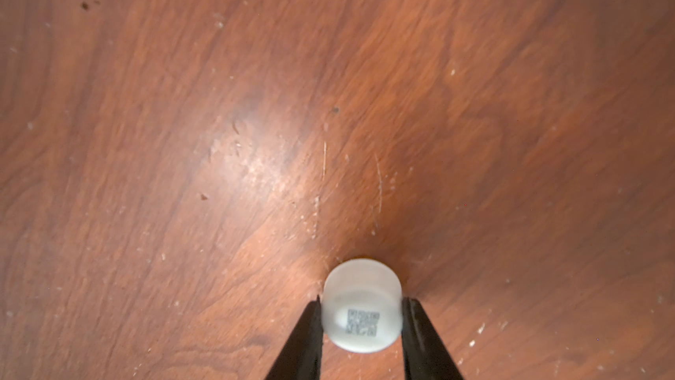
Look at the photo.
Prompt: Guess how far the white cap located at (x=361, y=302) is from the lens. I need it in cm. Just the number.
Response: 8.5

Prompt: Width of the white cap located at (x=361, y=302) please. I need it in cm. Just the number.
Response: 2.6

